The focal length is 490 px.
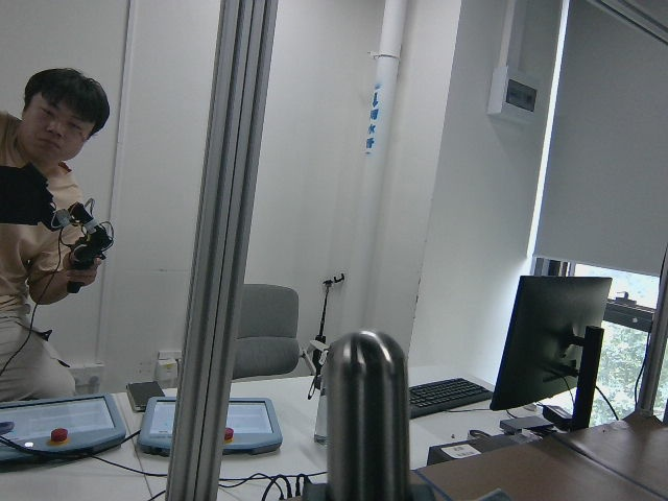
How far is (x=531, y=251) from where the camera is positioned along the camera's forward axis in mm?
2911

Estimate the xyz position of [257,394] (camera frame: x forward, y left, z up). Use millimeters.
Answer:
(1358, 216, -393)

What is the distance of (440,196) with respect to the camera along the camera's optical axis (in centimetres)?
247.2

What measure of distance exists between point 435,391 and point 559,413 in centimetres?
35.3

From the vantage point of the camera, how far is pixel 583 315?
1287 millimetres

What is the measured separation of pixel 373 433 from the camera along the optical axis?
12.1cm

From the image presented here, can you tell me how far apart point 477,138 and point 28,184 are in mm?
2116

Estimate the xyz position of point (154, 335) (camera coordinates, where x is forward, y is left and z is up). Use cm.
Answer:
(251.7, 93.0, -42.6)

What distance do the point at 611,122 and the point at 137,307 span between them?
2.650 meters

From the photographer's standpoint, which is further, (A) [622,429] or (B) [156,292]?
(B) [156,292]

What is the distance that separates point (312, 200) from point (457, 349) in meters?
1.187

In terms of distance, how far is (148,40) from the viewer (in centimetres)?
229.2

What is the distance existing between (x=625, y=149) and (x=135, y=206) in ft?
8.217

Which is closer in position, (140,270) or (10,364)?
(10,364)

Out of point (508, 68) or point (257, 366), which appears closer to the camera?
point (257, 366)

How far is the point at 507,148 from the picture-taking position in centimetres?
267.6

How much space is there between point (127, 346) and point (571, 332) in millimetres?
2064

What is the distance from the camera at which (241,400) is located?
48.11 inches

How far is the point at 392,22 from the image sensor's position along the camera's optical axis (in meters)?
2.592

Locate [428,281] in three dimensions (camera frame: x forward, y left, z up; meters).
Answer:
(2.516, -0.486, -0.144)

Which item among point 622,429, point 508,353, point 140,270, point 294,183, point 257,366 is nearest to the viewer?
point 508,353

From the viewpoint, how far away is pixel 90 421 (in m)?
1.032

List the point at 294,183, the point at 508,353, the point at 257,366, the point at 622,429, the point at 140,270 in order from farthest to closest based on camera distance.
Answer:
the point at 294,183
the point at 140,270
the point at 257,366
the point at 622,429
the point at 508,353
